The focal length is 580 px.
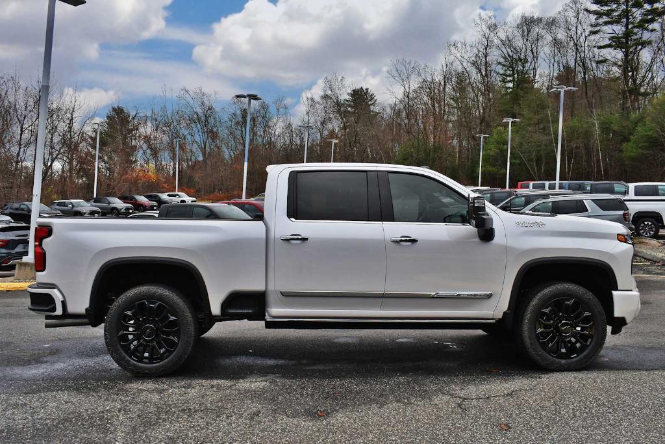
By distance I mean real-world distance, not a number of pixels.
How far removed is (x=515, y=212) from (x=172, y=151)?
71794 millimetres

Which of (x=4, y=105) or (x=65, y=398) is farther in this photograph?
(x=4, y=105)

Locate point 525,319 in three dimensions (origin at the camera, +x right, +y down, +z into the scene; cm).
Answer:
(172, 87, 518)

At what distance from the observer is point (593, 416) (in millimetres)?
4168

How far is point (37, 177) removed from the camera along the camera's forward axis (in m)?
13.3

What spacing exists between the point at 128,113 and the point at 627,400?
72.0 metres

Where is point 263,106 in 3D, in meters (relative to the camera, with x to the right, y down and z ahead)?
(-8.47, -14.16, 70.88)

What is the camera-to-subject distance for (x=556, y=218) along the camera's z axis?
5.31m

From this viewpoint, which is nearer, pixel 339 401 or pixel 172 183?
pixel 339 401

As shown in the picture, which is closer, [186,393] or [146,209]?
[186,393]

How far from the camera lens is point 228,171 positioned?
230 ft

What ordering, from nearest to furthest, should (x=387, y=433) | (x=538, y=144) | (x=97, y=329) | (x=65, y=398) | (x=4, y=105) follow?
(x=387, y=433) < (x=65, y=398) < (x=97, y=329) < (x=4, y=105) < (x=538, y=144)

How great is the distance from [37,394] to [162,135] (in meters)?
72.1

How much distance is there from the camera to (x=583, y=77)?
63281mm

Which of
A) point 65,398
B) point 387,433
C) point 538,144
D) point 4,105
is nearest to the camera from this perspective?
point 387,433

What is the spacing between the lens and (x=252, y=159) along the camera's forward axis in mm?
67500

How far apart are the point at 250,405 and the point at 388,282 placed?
1.55m

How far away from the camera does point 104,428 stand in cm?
398

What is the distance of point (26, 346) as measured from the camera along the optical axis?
628 cm

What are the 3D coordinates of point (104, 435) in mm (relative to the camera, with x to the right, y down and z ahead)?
(-1515, 1422, 3852)

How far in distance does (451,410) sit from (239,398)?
5.38ft

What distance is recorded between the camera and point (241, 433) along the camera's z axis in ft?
12.8

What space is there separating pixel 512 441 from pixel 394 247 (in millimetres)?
1882
